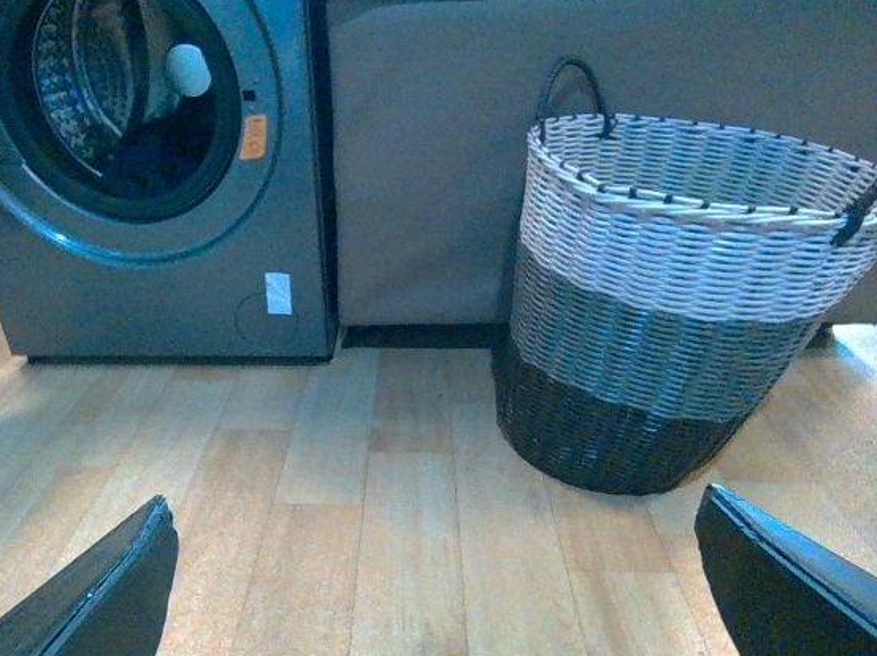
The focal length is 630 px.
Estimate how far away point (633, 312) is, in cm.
72.7
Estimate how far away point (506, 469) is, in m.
0.92
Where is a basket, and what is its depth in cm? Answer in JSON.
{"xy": [689, 251], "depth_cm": 66.9}
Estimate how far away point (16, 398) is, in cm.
107.9
